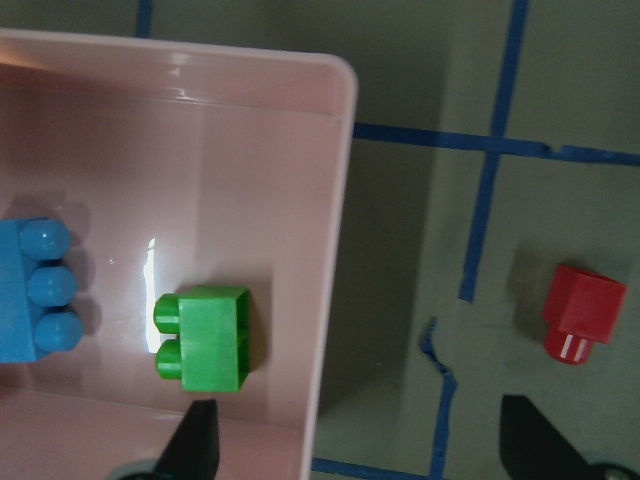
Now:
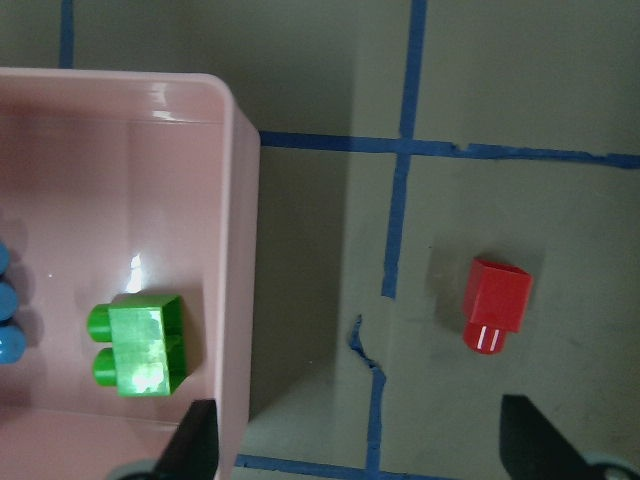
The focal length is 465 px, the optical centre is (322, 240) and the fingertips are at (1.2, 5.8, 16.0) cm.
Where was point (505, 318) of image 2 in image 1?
[595, 328]
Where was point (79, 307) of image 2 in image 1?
[140, 295]
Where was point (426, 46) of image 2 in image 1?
[525, 41]
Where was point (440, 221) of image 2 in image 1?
[526, 225]
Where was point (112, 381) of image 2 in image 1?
[176, 374]
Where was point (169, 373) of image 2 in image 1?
[238, 369]
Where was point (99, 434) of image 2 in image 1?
[158, 429]
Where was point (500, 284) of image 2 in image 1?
[592, 292]
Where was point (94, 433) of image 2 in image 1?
[152, 427]
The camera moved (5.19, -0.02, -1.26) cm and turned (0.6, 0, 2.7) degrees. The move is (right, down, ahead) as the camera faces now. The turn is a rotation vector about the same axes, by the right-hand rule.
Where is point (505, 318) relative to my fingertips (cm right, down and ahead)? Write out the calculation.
Same point in image 1: (595, 328)
Lens distortion: small
With the camera's turn undone = (595, 328) rotated by (-0.6, 0, -2.7) degrees = (599, 320)
Disparity in x = 599 - 505 = 94 px
Pixels from centre = 599 - 322 = 277 px
Depth = (focal length · move right - pixels from centre · move ahead) / disparity = (465 · 5.19 - 277 · (-1.26)) / 94 = (2413.35 - (-349.02)) / 94 = 2762.37 / 94 = 29.4 cm
Right of the camera = (x - centre x) · depth / focal length = (505 - 322) · 29.4 / 465 = 11.6 cm
Down from the camera = (y - centre y) · depth / focal length = (318 - 240) · 29.4 / 465 = 4.9 cm
From the fingertips = (right, down, depth) - fingertips = (11.6, 4.9, 29.4) - (1.2, 5.8, 16.0) = (10.4, -0.9, 13.4) cm
Would closing now pinch that exact spot? no
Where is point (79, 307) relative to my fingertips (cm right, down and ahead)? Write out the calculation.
Same point in image 1: (140, 295)
Lens distortion: small
With the camera's turn undone = (140, 295) rotated by (-0.6, 0, -2.7) degrees = (143, 308)
Disparity in x = 143 - 79 = 64 px
Pixels from centre = 143 - 322 = -179 px
Depth = (focal length · move right - pixels from centre · move ahead) / disparity = (465 · 5.19 - (-179) · (-1.26)) / 64 = (2413.35 - 225.54) / 64 = 2187.81 / 64 = 34.2 cm
Right of the camera = (x - centre x) · depth / focal length = (79 - 322) · 34.2 / 465 = -17.9 cm
Down from the camera = (y - centre y) · depth / focal length = (307 - 240) · 34.2 / 465 = 4.9 cm
From the fingertips = (right, down, depth) - fingertips = (-17.9, 4.9, 34.2) - (1.2, 5.8, 16.0) = (-19.1, -0.9, 18.2) cm
Would closing now pinch that exact spot? no
